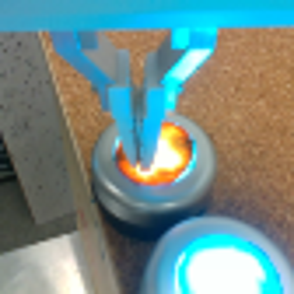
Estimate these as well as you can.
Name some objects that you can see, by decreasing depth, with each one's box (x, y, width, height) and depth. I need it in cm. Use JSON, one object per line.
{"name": "round silver push light", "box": [91, 116, 126, 118], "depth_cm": 17.4}
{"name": "round silver push light", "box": [140, 217, 154, 77], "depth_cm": 15.0}

